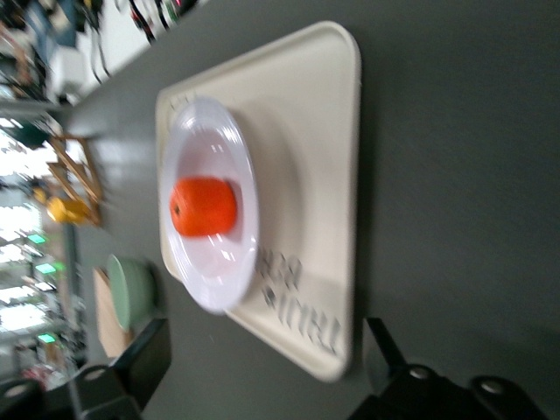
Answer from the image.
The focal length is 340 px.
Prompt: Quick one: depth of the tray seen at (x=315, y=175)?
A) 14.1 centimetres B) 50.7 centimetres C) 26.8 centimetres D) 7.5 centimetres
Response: C

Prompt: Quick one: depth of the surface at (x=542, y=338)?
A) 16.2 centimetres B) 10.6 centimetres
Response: A

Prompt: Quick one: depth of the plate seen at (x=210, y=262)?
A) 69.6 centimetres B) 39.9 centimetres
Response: B

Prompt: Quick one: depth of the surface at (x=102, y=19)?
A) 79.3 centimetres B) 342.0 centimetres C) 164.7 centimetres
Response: A

